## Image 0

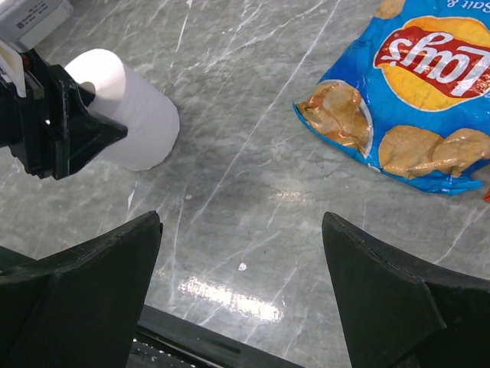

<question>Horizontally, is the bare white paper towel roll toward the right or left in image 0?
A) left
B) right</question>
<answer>A</answer>
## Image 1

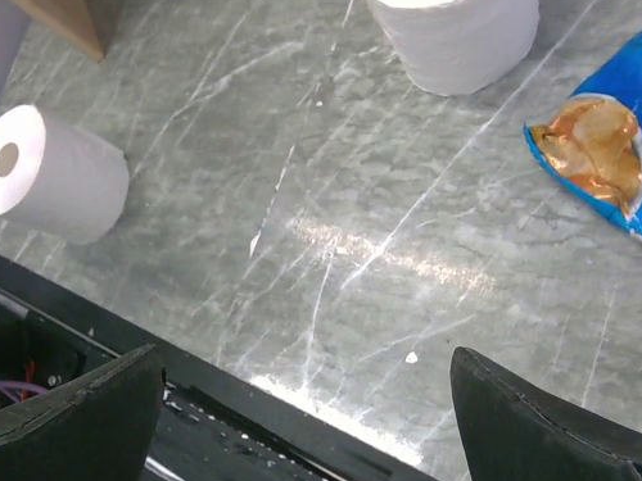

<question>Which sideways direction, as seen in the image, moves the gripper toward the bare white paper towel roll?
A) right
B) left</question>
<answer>A</answer>
